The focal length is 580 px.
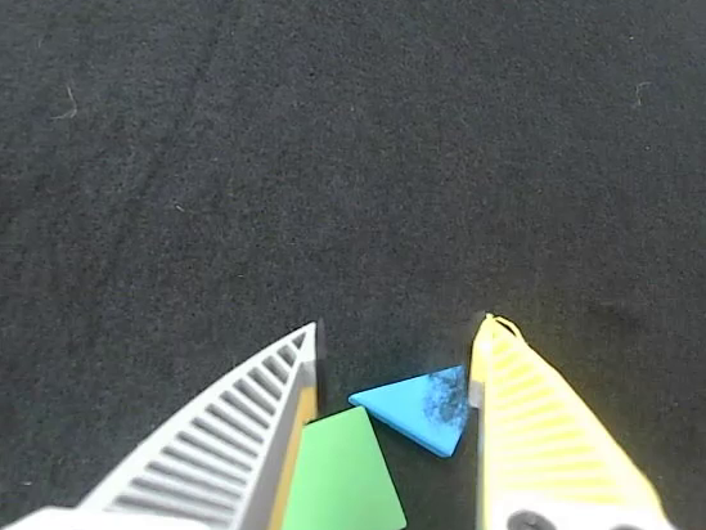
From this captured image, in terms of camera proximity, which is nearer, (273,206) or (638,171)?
(273,206)

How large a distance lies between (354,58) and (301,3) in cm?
3.4

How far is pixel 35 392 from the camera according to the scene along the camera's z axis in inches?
6.64

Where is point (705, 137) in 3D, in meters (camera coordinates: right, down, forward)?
(0.148, -0.054, 0.244)

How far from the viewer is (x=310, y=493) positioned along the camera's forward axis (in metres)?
0.160

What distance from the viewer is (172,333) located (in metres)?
0.181

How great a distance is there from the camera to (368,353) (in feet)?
0.617

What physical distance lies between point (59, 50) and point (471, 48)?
0.160 m

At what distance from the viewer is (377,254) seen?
0.202 metres

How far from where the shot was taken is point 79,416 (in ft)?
0.552

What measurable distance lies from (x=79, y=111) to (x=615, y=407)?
20.8cm

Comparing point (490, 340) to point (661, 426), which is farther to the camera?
point (661, 426)

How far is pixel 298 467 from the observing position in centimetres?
16.2

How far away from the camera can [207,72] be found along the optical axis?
219 millimetres

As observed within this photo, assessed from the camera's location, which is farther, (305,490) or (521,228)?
(521,228)

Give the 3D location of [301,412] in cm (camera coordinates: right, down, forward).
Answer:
(-1.0, 2.9, 11.5)

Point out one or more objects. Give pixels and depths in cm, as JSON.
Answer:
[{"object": "blue triangle", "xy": [414, 409], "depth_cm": 17.7}, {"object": "green square", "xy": [337, 497], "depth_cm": 16.1}]

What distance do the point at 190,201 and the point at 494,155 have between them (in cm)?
11.5
